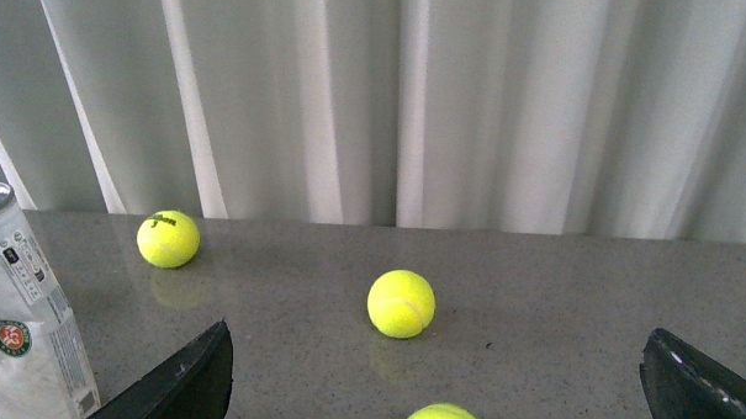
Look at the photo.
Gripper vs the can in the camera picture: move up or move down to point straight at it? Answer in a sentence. Camera frame says down.
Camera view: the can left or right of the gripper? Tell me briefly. Easy: left.
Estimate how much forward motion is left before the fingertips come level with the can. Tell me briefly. Approximately 156 millimeters.
